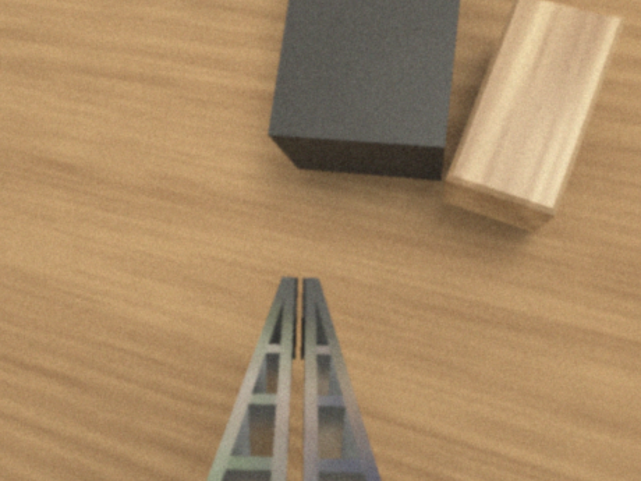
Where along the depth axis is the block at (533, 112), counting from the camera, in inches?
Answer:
Approximately 5.9 in.
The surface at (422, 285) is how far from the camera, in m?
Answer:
Around 0.181 m.
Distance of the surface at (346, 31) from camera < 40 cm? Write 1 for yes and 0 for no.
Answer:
1
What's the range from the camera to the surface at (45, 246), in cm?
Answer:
About 20.9 cm.
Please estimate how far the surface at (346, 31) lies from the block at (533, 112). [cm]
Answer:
They're about 5.6 cm apart.
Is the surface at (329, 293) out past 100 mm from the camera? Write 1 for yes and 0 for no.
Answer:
1
